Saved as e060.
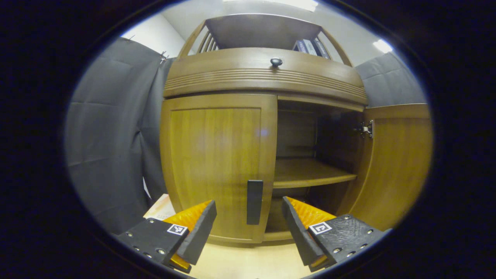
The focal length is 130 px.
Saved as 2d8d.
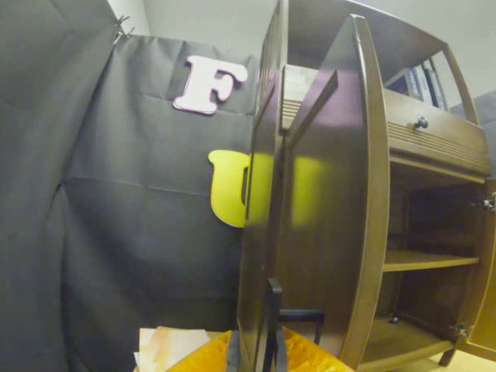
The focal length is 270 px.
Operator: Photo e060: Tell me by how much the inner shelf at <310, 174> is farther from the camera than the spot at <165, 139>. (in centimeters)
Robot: 7.9
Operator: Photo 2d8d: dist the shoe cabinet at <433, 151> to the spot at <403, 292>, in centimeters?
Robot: 22.9
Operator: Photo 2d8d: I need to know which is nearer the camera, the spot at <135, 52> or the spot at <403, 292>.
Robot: spot at <403, 292>
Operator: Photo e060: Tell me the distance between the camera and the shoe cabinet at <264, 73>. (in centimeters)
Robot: 24.4
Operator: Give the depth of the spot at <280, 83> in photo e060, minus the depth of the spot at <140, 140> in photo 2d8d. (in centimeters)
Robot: -9.8
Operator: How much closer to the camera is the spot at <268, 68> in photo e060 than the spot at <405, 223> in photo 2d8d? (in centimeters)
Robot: 5.6
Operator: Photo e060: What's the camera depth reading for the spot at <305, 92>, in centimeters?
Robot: 24.4
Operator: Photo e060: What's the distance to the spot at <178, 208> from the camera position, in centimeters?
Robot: 28.7
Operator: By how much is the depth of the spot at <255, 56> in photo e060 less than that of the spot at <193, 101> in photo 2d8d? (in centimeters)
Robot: 12.3
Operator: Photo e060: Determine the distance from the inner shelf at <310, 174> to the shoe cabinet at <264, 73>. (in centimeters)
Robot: 34.9
